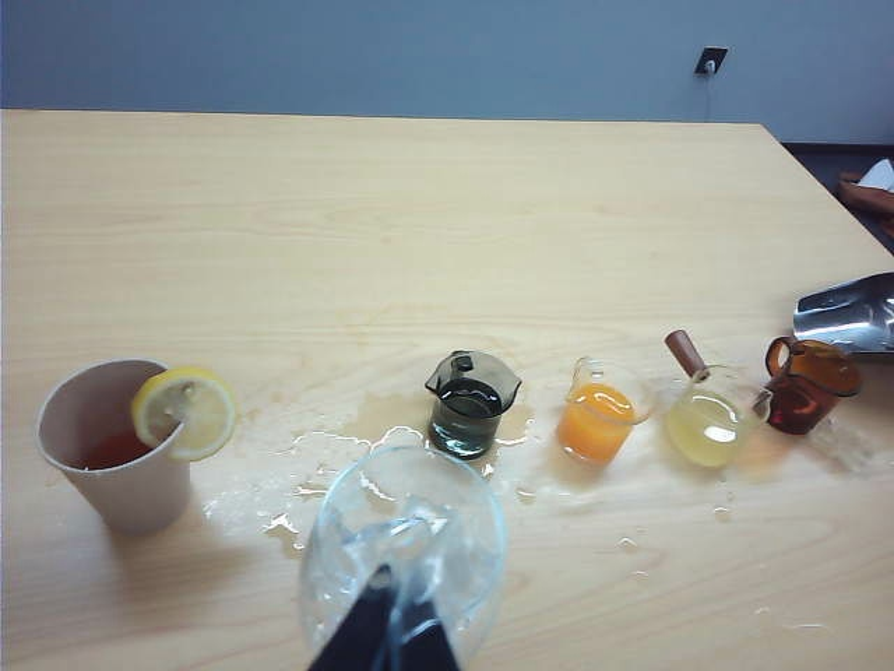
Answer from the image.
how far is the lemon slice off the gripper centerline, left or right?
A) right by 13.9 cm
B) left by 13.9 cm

B

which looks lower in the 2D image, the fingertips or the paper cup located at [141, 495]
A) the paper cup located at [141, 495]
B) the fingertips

B

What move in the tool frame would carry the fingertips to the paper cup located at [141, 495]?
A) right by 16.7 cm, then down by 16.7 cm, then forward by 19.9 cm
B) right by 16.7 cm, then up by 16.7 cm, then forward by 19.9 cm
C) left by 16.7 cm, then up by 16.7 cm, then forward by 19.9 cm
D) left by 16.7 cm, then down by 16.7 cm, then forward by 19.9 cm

D

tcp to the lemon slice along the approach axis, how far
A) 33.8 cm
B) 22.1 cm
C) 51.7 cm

B

